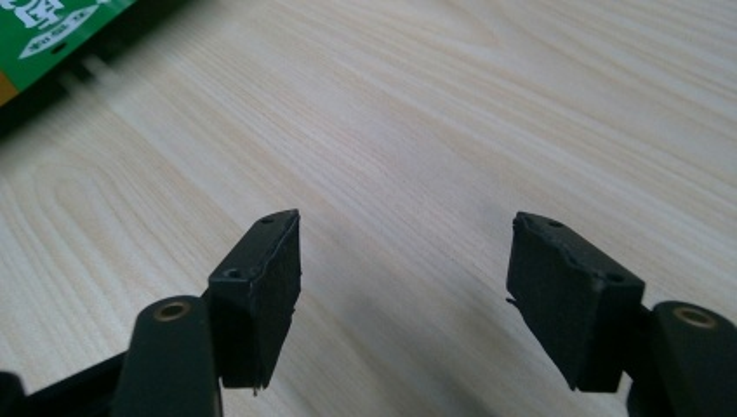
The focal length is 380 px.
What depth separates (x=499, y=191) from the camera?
13.6 cm

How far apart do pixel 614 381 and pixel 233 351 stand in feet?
0.229

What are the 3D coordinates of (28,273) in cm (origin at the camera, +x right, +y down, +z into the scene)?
(-12.3, 2.4, 13.6)

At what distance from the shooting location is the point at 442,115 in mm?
152

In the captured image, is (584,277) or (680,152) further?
(680,152)

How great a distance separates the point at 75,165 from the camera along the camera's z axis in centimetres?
15.5

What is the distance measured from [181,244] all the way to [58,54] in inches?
4.31

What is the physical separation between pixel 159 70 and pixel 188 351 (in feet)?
0.540

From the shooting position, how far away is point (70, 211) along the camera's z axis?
0.479 ft

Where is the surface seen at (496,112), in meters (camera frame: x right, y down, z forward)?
(0.051, -0.038, 0.151)

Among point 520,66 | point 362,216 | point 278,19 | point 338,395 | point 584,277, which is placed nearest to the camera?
point 584,277

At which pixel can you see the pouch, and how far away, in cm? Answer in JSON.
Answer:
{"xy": [53, 33], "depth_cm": 17.1}

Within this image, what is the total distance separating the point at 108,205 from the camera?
0.478ft

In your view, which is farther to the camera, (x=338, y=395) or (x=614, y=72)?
(x=614, y=72)

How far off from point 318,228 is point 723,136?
0.152 metres

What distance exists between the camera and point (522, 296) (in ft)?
0.295

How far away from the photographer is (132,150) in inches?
6.16

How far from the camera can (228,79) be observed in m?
0.169
